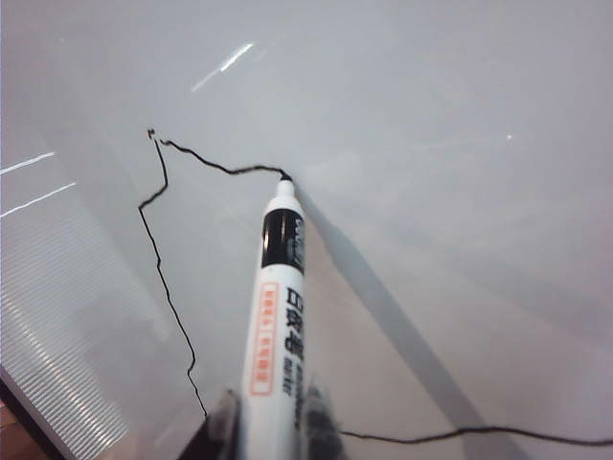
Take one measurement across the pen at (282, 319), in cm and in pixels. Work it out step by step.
Physical size ≈ 1.4 cm
Opposite edges: (250, 318), (304, 321)
Size in pixels = √((304 - 250)² + (321 - 318)²) = 54 px
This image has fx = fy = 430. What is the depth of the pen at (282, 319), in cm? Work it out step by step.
Depth = focal length × physical size / size in pixels = 430 × 1.4 / 54 = 11.1 cm
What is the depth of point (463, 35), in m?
0.121
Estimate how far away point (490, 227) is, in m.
0.144
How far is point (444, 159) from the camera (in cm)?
14.1
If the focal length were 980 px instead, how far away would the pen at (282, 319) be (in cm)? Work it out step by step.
Depth = focal length × physical size / size in pixels = 980 × 1.4 / 54 = 25.4 cm
